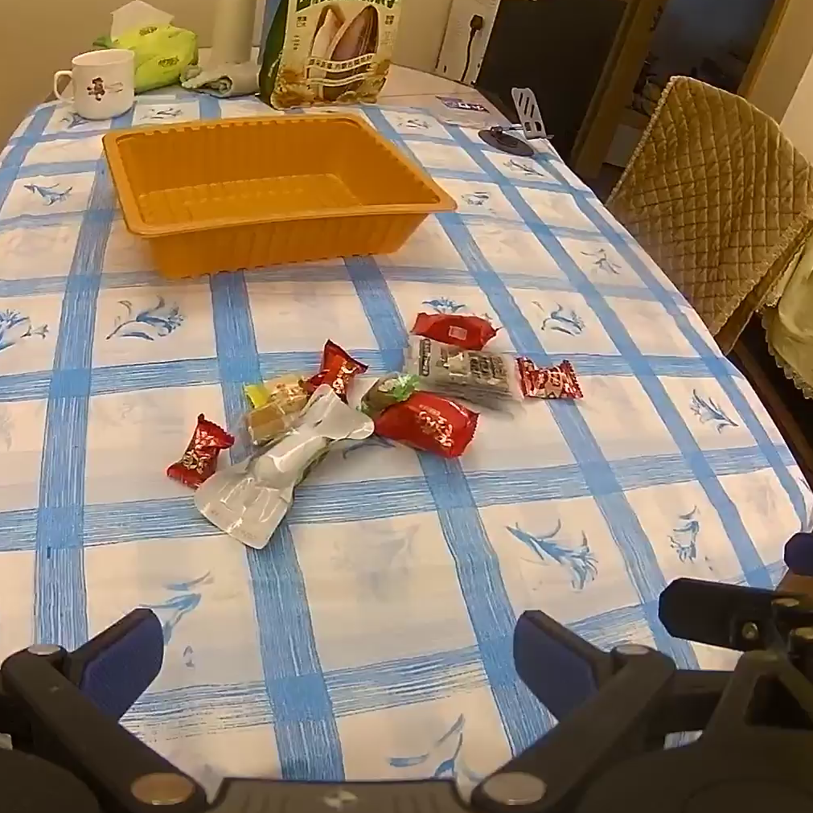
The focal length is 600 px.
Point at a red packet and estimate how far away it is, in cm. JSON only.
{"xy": [209, 439], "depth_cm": 34.3}
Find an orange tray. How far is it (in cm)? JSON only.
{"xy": [231, 192], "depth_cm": 55.3}
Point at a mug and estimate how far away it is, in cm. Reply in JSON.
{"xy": [102, 76], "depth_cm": 59.1}
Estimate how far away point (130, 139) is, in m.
0.489
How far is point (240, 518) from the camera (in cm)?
32.6
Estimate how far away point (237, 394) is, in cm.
39.3
